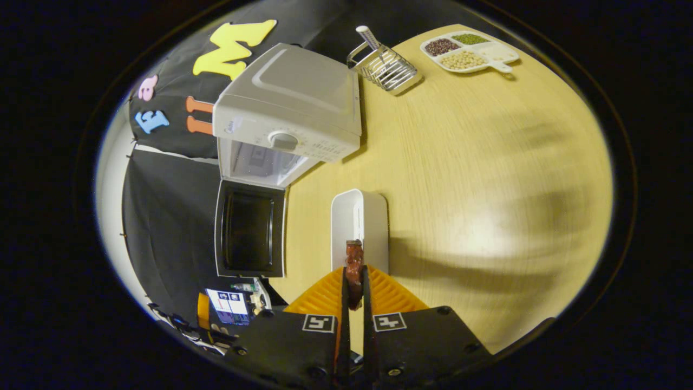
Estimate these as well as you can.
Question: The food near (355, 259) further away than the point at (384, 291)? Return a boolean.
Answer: True

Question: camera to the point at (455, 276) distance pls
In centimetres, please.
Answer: 12.6 centimetres, roughly.

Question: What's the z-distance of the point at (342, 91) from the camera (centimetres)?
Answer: Roughly 26.3 centimetres from the viewpoint.

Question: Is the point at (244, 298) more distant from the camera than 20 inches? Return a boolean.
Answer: True

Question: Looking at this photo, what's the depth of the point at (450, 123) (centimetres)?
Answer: The depth is 15.2 centimetres.

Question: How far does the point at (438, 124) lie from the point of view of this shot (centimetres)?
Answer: Maybe 16.5 centimetres.

